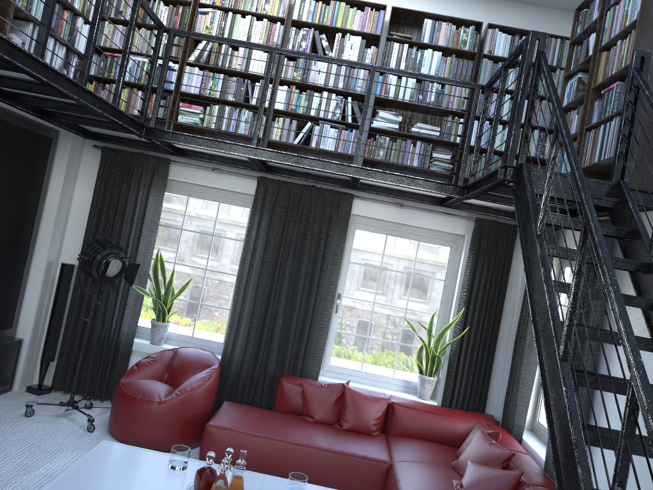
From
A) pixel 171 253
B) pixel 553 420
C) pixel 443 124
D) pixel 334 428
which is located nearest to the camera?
pixel 553 420

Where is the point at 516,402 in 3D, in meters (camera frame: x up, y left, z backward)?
(-1.52, -1.60, -4.77)

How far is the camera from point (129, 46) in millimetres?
4026

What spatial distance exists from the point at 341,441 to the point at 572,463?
8.87 ft

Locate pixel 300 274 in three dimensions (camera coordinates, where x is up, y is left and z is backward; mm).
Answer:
(-484, 248, -5296)

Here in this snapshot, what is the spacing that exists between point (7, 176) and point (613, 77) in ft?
15.2

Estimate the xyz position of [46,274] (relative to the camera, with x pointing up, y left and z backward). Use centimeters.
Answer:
(-49, 263, -532)

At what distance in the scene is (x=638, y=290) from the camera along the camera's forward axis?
9.33 feet

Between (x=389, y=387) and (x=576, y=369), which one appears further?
(x=389, y=387)

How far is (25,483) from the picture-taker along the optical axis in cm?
358

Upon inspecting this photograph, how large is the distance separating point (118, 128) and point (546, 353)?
3.68m

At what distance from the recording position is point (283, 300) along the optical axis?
5.30 meters

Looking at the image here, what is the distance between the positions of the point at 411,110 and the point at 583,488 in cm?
408

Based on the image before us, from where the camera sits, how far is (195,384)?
4.61 m

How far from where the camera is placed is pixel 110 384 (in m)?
5.36

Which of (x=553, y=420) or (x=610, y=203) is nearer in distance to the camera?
(x=553, y=420)

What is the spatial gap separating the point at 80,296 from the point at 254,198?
6.24ft

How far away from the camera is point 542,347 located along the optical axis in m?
2.47

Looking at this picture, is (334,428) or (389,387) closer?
(334,428)

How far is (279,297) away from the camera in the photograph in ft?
17.4

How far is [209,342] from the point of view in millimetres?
5537

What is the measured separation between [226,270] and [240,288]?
345mm

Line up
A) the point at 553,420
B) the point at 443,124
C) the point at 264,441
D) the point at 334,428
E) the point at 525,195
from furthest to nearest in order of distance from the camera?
the point at 443,124, the point at 334,428, the point at 264,441, the point at 525,195, the point at 553,420
